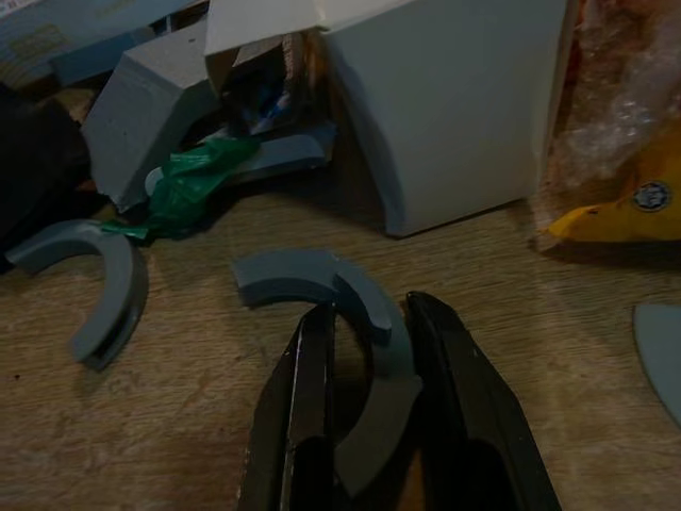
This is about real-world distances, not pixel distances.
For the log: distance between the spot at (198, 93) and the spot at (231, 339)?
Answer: 7.4 centimetres.
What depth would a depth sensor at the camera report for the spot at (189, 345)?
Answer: 12.0 centimetres.
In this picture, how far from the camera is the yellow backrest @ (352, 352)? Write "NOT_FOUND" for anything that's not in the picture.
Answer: NOT_FOUND
